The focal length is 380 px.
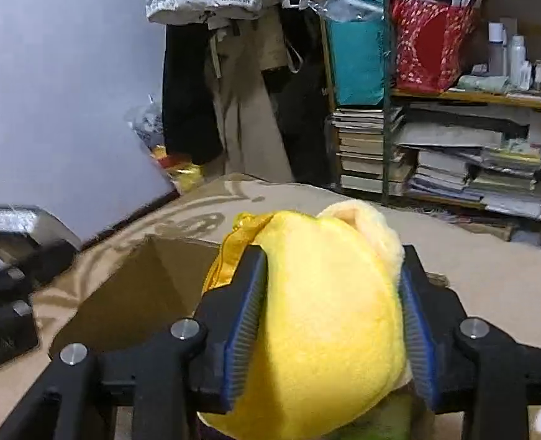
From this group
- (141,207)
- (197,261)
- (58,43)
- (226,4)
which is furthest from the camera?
(141,207)

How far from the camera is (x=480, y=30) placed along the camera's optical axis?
848 mm

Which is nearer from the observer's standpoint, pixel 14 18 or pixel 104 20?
pixel 14 18

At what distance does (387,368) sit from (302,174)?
1.208m

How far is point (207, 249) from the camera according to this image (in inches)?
11.80

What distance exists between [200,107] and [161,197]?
458mm

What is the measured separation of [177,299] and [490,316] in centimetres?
30.0

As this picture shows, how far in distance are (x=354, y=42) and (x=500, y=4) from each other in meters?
0.499

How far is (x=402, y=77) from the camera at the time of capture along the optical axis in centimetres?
92.5

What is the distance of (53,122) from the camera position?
1.068m

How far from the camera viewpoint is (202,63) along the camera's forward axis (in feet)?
3.454

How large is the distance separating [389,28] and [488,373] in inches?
38.48

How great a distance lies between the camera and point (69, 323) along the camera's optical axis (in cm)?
24.6

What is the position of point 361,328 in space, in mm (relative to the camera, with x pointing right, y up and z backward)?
(23, -30, -98)

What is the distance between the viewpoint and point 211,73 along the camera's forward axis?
1.074 meters

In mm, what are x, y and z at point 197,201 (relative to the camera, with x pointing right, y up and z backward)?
(-125, 30, -652)

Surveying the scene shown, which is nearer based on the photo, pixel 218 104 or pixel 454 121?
pixel 454 121

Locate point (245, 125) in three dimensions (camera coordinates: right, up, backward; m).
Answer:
(-0.082, 0.297, -1.189)

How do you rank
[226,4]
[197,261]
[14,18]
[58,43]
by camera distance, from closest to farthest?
1. [197,261]
2. [226,4]
3. [14,18]
4. [58,43]

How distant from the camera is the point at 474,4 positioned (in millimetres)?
765

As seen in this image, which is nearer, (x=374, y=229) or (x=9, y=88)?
(x=374, y=229)

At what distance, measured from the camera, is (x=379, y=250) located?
11.1 cm

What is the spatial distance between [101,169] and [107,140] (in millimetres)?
102
